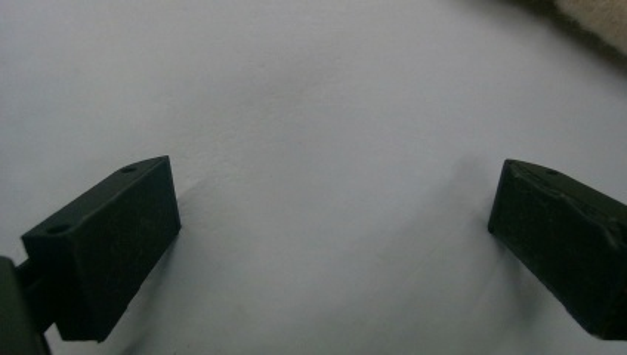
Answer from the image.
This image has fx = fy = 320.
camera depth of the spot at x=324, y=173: 4.2 in
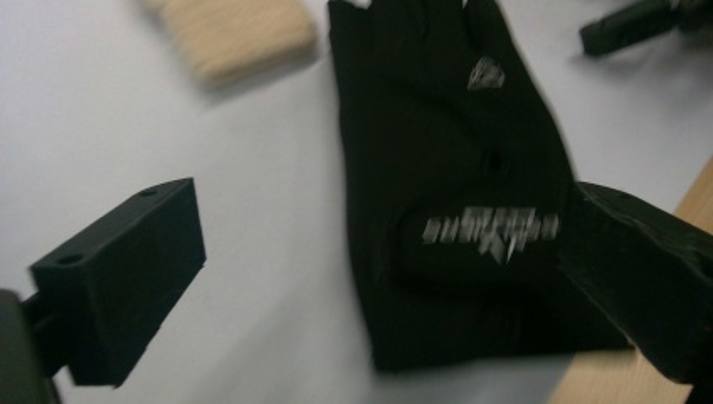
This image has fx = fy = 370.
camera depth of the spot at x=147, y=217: 2.5 in
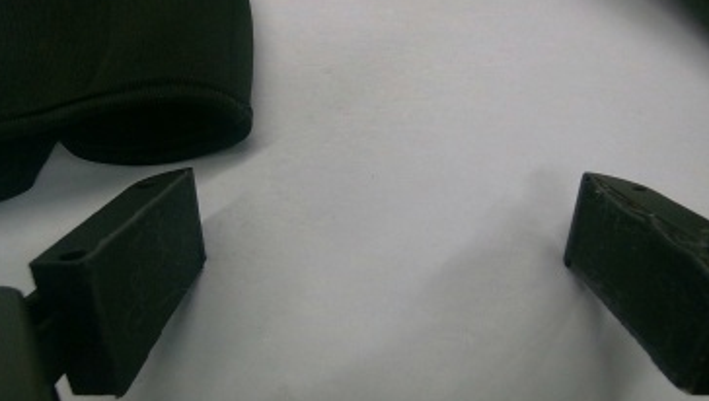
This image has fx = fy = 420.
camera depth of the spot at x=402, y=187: 4.3 in
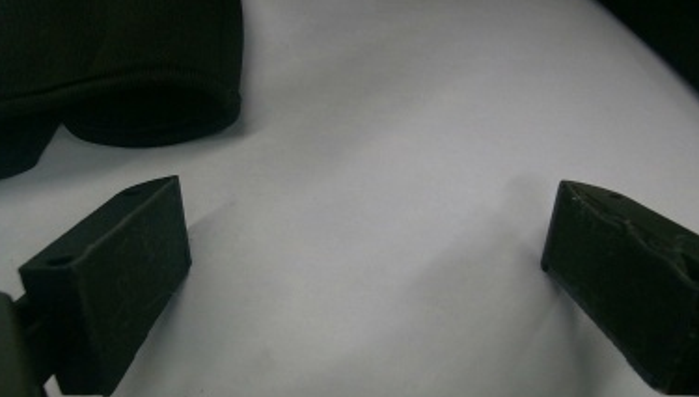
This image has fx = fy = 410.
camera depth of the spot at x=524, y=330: 3.8 in
